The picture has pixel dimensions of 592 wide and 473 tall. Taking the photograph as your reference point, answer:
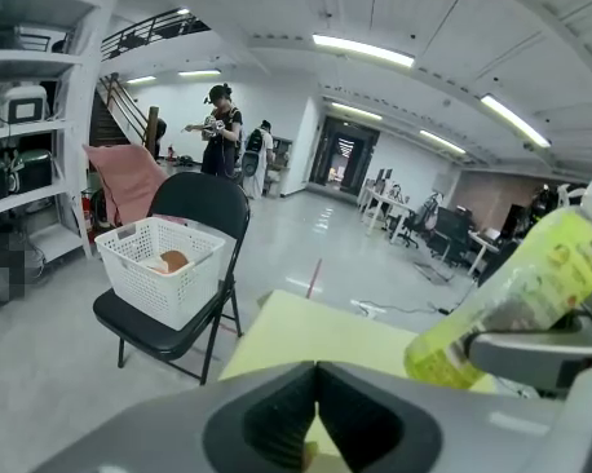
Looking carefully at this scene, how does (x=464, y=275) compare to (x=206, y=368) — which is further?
(x=464, y=275)

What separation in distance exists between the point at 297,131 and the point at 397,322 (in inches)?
160.40

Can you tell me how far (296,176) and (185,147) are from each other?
2.940 meters

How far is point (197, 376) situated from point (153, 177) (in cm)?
111.0

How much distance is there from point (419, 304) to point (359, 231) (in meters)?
1.970

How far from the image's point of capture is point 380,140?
4.993 m

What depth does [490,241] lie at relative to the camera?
292.7cm

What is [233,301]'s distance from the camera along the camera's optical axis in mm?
750

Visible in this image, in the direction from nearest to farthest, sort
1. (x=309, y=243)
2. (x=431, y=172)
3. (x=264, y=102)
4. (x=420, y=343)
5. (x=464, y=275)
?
(x=420, y=343)
(x=309, y=243)
(x=464, y=275)
(x=264, y=102)
(x=431, y=172)

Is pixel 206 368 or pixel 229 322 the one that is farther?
pixel 229 322

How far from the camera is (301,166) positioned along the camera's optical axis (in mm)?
5094

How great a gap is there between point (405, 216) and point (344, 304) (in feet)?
8.336

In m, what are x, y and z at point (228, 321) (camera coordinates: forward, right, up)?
(1.026, -0.397, -0.475)

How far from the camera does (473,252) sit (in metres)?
3.375

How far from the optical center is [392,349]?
554 millimetres

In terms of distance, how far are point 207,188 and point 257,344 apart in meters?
0.576

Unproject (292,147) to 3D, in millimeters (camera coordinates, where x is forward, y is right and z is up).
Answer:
(4107, -86, 1914)

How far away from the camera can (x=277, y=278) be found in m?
1.572

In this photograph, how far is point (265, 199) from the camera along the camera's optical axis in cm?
399.5

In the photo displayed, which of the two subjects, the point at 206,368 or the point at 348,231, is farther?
the point at 348,231

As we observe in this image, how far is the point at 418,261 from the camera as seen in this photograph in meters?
2.830

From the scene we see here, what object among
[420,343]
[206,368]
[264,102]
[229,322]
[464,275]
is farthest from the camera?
[264,102]

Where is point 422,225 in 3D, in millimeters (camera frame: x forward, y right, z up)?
(3346, 2414, 271)
